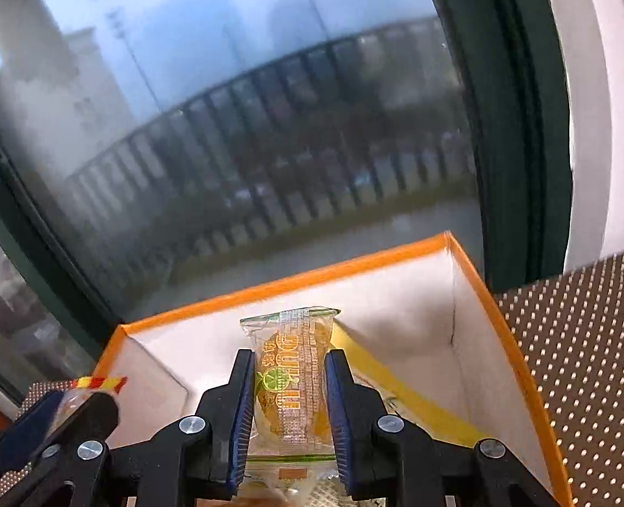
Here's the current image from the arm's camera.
whether pixel (189, 395) is farther from the viewer than pixel (269, 156)
True or false?

false

What is the direct line distance between pixel (373, 295) and pixel (116, 204)? Answer in m. Number only.

0.437

What is the distance between the camera and pixel (387, 49)? Answer in m. Number only.

0.348

How far off is pixel (116, 204) from whoever took this picture? Answer in m. Number only.

0.469

i need the depth for pixel (193, 390)
Answer in m. Number only.

0.323

depth check: pixel (373, 295) vs pixel (250, 365), which is farther

pixel (373, 295)

